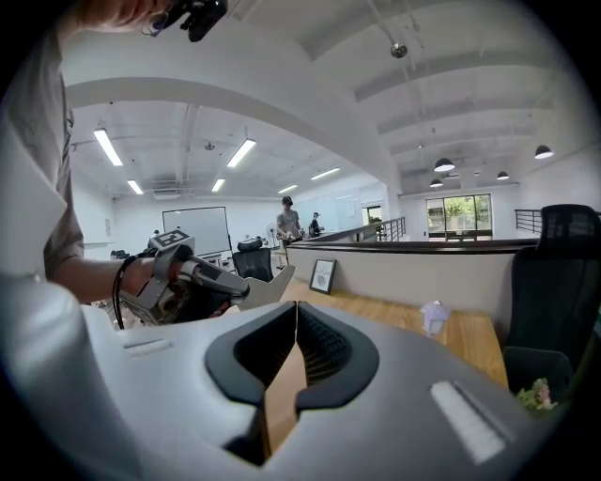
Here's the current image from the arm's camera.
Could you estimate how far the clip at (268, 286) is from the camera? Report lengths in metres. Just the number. 0.238
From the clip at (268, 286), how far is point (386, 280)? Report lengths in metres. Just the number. 0.617
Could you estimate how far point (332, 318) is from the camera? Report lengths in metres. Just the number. 0.080
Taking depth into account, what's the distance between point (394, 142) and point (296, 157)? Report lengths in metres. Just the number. 3.317
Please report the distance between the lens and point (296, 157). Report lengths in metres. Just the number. 4.569
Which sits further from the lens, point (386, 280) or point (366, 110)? point (366, 110)
